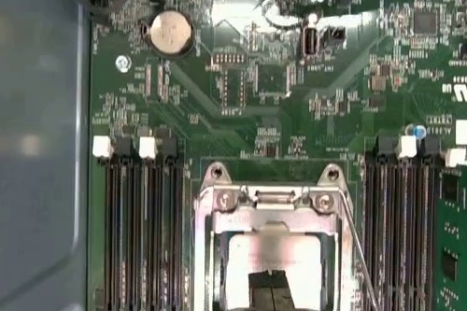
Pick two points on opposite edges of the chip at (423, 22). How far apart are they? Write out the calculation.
Actual size ~ 1.1 cm
Endpoints: (413, 22), (436, 22)
Size in pixels = 436 - 413 = 23 px
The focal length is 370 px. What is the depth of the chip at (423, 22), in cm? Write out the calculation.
Depth = focal length * actual size / size in pixels = 370 * 1.1 / 23 = 17.7 cm
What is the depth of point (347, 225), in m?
0.176
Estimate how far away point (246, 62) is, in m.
0.179
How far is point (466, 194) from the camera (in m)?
0.151
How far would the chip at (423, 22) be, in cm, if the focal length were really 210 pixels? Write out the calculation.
Depth = focal length * actual size / size in pixels = 210 * 1.1 / 23 = 10.0 cm
